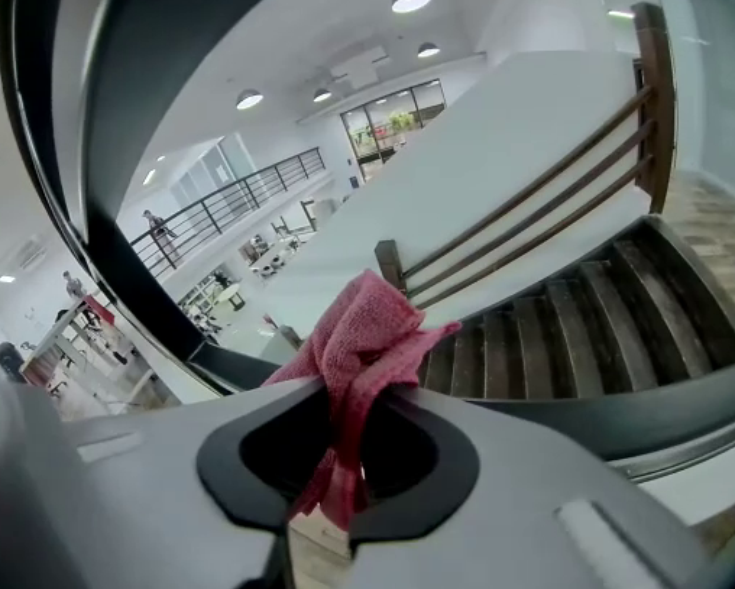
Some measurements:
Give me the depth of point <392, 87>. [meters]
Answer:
4.22 m.
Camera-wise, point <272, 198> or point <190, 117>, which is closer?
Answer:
Point <190, 117>.
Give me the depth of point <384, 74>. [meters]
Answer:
3.84 m.
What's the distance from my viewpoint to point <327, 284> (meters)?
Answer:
2.14 m.
